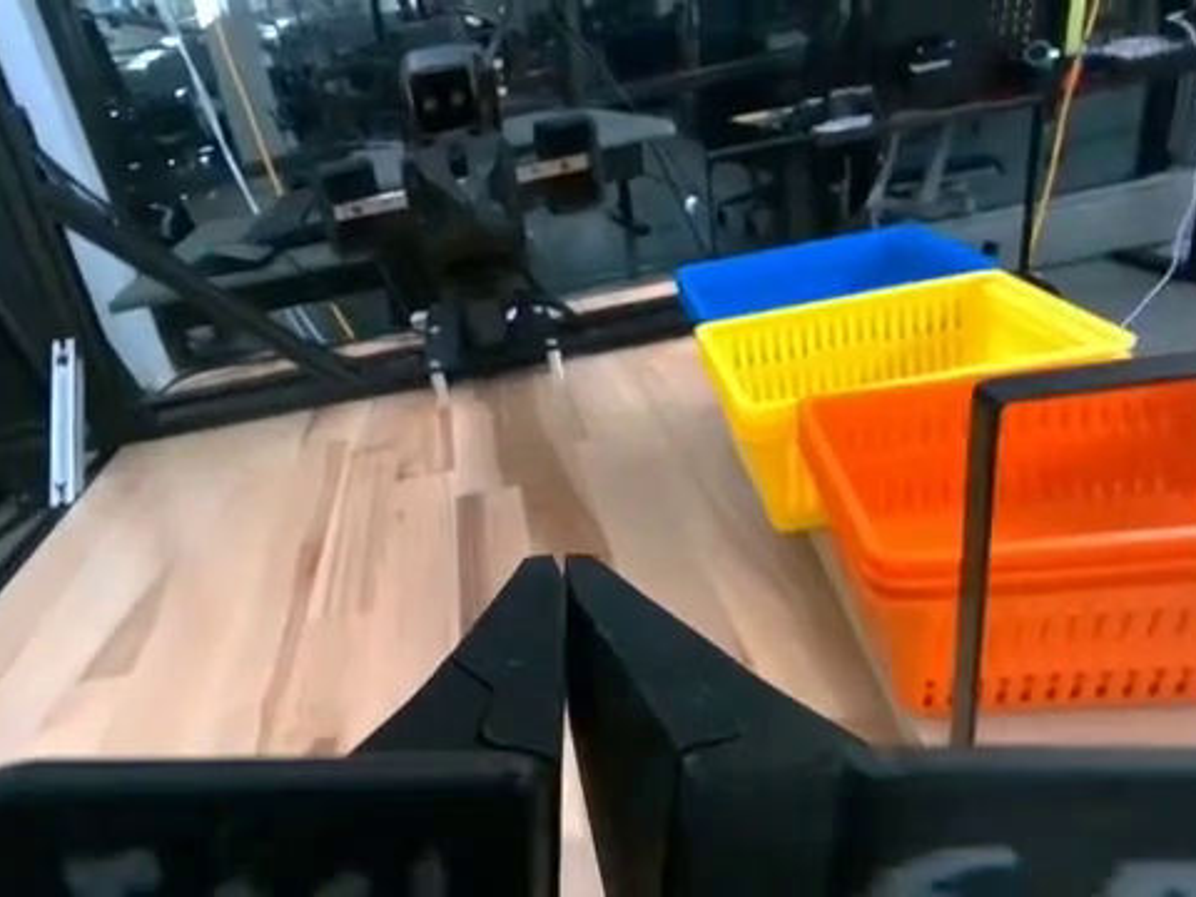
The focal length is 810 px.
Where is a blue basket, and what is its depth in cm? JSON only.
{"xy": [858, 262], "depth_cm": 51.0}
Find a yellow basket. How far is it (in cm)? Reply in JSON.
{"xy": [968, 325], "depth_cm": 42.4}
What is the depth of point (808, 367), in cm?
43.4
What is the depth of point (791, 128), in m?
2.577
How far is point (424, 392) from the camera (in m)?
0.741
